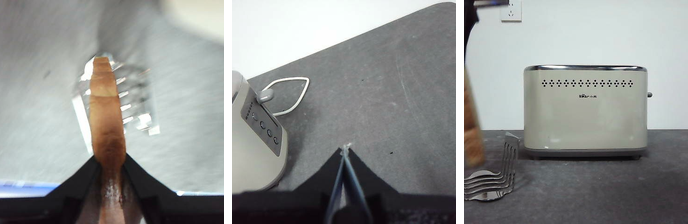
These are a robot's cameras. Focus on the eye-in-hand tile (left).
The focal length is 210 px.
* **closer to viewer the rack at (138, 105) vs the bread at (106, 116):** the bread
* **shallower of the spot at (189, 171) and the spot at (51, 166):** the spot at (51, 166)
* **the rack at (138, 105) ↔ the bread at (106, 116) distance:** 0.195 m
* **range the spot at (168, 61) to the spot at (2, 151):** 0.244 m
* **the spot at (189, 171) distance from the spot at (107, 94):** 0.308 m
